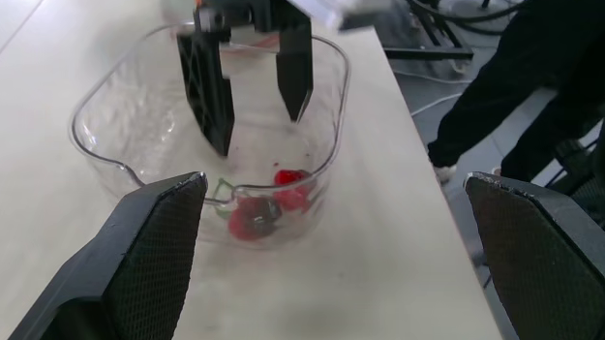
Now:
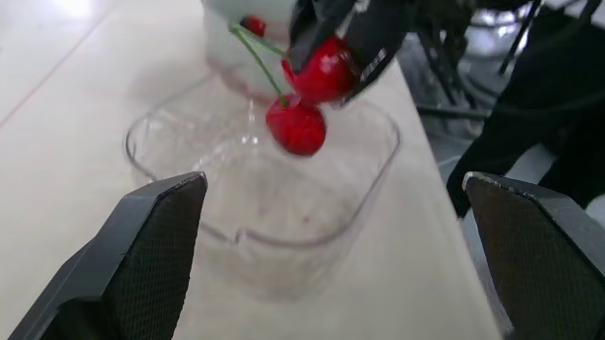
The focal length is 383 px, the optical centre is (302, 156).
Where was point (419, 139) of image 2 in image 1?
[387, 73]
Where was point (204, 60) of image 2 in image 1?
[161, 15]
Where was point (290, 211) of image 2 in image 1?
[258, 154]
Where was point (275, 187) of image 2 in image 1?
[242, 133]
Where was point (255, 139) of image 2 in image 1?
hidden
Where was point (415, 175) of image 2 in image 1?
[383, 108]
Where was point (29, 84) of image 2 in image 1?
out of view
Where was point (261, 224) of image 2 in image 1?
[230, 169]
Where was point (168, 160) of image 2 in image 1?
[132, 118]
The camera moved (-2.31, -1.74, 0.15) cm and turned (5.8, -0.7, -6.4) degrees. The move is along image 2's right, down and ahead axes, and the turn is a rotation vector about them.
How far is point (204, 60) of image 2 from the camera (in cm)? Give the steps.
Match in image 1: (161, 15)
Lens distortion: small
Corrected for the turn = (161, 15) rotated by (-5.8, 0.7, 6.4) degrees = (185, 44)
Parallax in x = 185 - 204 = -19 px
Pixels from centre = 185 - 302 = -117 px
Depth = (focal length × move right - pixels from centre × move ahead) / parallax = (383 × (-2.31) - (-117) × 0.15) / (-19) = (-884.73 - (-17.55)) / (-19) = -867.18 / (-19) = 45.6 cm
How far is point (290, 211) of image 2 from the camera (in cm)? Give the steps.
Match in image 1: (258, 154)
Lens distortion: small
Corrected for the turn = (258, 154) rotated by (-5.8, 0.7, 6.4) degrees = (261, 188)
Parallax in x = 261 - 290 = -29 px
Pixels from centre = 261 - 302 = -41 px
Depth = (focal length × move right - pixels from centre × move ahead) / parallax = (383 × (-2.31) - (-41) × 0.15) / (-29) = (-884.73 - (-6.15)) / (-29) = -878.58 / (-29) = 30.3 cm
